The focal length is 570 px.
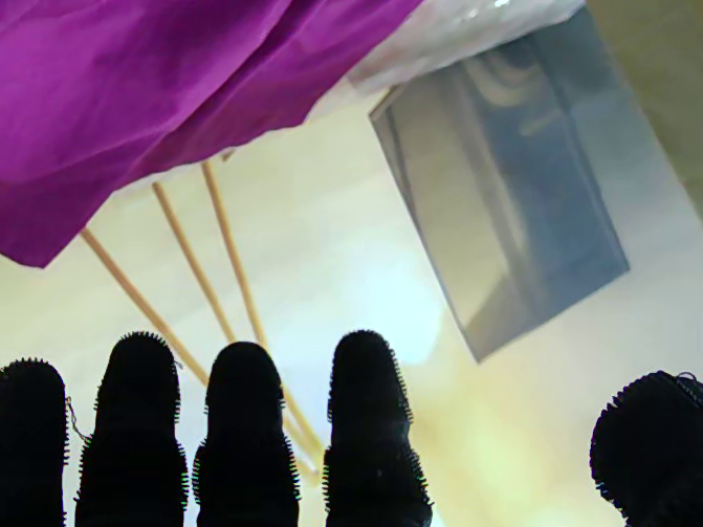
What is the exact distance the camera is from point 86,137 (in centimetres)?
30.6

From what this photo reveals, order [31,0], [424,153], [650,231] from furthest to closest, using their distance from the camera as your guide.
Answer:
[650,231] > [424,153] > [31,0]

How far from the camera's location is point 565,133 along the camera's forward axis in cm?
97.7

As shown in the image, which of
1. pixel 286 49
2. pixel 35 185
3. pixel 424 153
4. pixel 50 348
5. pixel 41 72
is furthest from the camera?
pixel 424 153

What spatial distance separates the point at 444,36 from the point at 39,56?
1.602ft

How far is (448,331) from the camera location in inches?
31.63

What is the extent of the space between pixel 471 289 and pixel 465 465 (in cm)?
23.7

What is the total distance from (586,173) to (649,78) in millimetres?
571

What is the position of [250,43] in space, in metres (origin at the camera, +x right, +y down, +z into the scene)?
(-0.047, -0.100, 0.263)

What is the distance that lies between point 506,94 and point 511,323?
339mm

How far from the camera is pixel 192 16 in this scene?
0.820 feet

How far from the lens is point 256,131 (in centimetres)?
57.6

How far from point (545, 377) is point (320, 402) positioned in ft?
1.216

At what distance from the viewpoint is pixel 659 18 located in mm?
424

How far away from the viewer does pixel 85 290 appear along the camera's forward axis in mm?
561

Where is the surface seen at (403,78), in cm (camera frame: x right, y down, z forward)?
(6.0, -22.9, 74.9)

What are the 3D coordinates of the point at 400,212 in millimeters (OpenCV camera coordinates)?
(60, -66, 789)

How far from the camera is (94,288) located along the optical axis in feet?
1.861

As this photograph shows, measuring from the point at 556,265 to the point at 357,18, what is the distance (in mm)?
611

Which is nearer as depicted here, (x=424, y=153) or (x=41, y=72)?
(x=41, y=72)

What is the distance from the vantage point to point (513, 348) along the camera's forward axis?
858 mm

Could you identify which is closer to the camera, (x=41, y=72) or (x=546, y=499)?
(x=41, y=72)

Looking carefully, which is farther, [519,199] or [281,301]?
[519,199]
